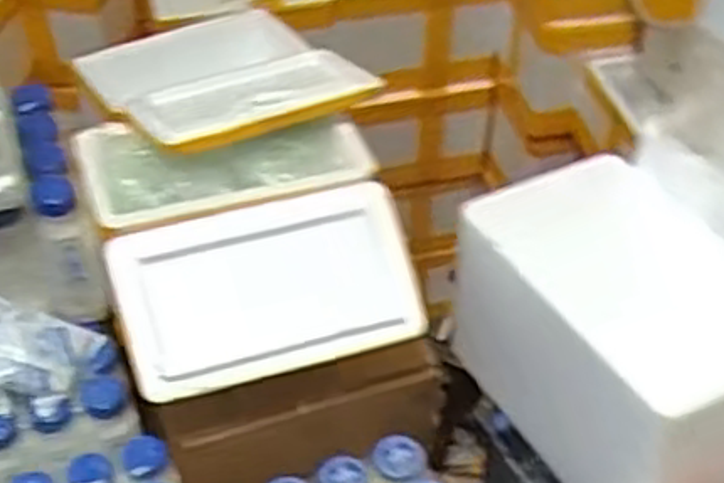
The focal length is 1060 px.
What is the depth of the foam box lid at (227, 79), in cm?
110.2
